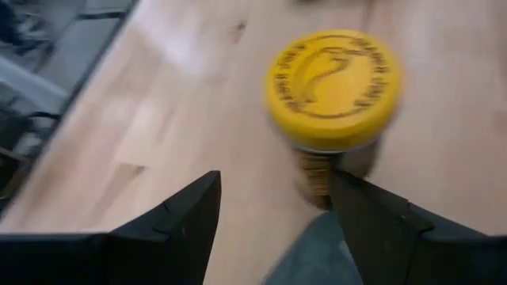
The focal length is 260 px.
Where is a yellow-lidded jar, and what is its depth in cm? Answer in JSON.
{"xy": [333, 80], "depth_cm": 8.5}
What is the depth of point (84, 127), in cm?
27.0
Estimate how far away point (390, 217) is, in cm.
6.9
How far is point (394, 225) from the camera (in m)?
0.068
